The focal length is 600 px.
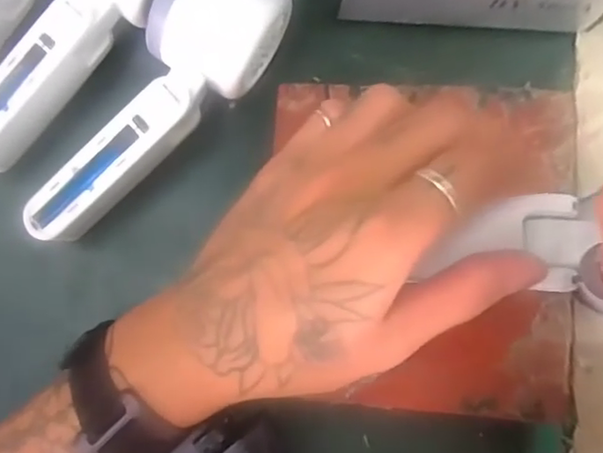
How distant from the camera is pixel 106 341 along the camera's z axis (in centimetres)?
24.8

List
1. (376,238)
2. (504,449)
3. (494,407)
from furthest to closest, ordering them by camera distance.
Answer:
1. (504,449)
2. (494,407)
3. (376,238)

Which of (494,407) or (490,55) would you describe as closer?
(494,407)

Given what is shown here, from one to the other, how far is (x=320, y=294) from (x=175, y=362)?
0.06 meters

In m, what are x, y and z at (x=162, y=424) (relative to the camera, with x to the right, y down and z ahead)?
(-0.056, 0.079, 0.233)

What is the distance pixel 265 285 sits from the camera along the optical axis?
22.4 centimetres

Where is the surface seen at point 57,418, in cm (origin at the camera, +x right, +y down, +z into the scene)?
(-10.2, 8.0, 23.7)

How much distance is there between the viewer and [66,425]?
0.23 metres

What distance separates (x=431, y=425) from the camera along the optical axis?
0.31 meters

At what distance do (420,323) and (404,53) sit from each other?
15.8 cm

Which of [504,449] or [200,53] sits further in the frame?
[504,449]

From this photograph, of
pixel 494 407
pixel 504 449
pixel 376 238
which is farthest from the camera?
pixel 504 449

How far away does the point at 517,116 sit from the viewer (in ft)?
0.95

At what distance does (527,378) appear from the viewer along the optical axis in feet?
0.91

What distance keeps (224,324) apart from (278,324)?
21mm

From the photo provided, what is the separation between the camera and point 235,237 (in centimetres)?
24.4

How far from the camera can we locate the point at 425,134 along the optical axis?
240 millimetres

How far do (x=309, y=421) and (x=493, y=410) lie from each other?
0.08 metres

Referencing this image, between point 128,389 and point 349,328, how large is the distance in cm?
9.1

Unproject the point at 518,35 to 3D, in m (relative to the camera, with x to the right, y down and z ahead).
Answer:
(0.107, -0.097, 0.335)

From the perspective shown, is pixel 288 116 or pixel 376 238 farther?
pixel 288 116

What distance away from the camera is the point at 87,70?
1.024ft

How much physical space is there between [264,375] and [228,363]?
1.4cm
